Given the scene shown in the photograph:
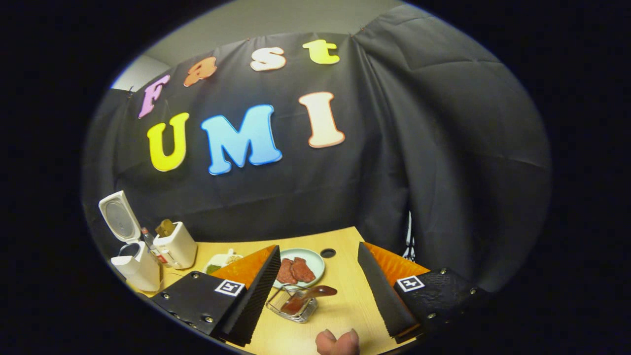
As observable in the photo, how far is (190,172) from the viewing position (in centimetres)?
58.3

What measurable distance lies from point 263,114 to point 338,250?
0.693 m

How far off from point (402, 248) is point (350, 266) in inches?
18.21

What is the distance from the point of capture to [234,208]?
25.95 inches

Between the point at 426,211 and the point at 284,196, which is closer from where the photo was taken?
the point at 426,211

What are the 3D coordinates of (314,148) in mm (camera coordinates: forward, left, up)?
(686, 9, 158)

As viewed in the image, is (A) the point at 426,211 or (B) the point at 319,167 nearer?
(A) the point at 426,211

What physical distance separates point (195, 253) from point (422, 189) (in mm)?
1044

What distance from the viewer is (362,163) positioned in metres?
0.707

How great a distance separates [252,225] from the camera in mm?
684

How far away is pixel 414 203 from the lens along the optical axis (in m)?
0.564

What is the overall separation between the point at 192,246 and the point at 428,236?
1.028m

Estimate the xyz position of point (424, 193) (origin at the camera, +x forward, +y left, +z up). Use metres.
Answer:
(0.523, -0.429, -0.058)

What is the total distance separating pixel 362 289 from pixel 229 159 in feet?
2.388

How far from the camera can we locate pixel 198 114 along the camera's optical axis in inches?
21.51

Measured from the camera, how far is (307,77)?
2.071 feet

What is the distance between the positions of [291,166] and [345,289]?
566 millimetres

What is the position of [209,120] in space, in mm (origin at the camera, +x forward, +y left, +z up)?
(568, 505, 319)

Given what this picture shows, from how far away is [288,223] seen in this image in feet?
2.337

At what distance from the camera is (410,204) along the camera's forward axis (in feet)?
1.958
